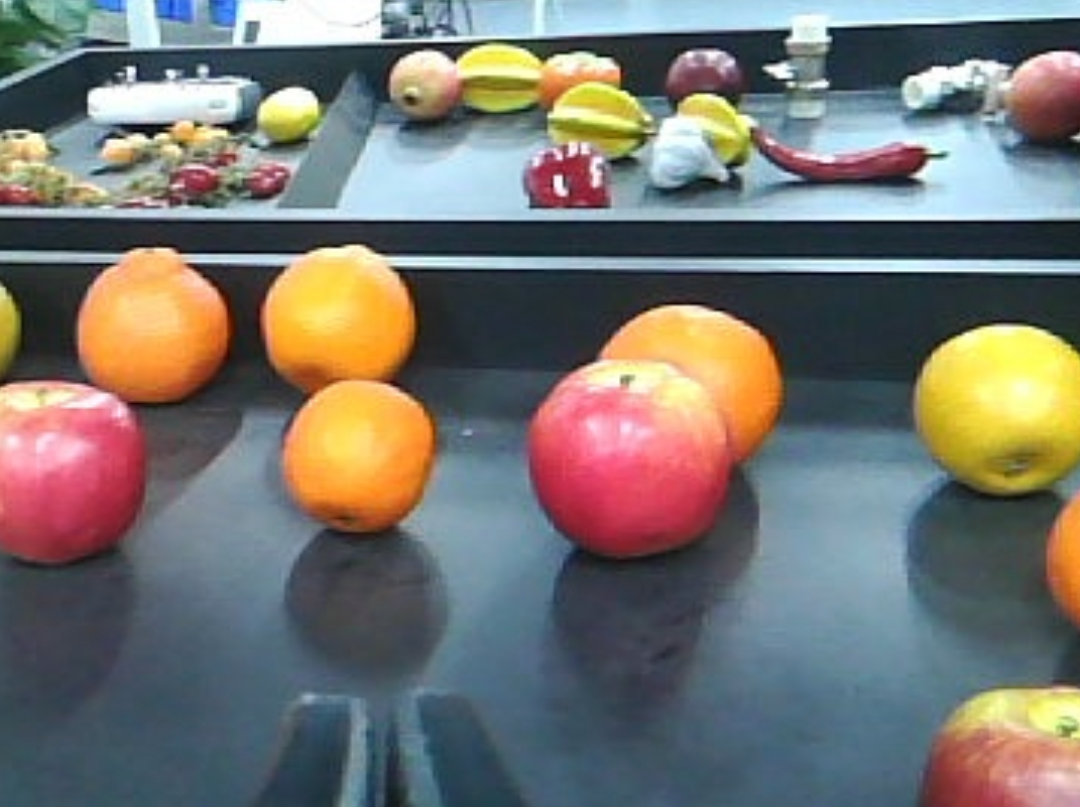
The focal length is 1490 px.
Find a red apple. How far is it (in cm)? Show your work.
Position in the image: (49, 451)
Opposite edges: (49, 382), (49, 563)
Apparent size = 563 - 382 = 181 px
Actual size: about 9.0 cm
Depth = focal length * actual size / apparent size = 1490 * 9.0 / 181 = 74.1 cm
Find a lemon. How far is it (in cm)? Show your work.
Position in the image: (1002, 397)
Opposite edges: (1007, 324), (1007, 494)
Apparent size = 494 - 324 = 170 px
Actual size: about 8.3 cm
Depth = focal length * actual size / apparent size = 1490 * 8.3 / 170 = 72.7 cm
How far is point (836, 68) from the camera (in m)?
1.60
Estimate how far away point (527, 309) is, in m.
0.94
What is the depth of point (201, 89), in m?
1.61
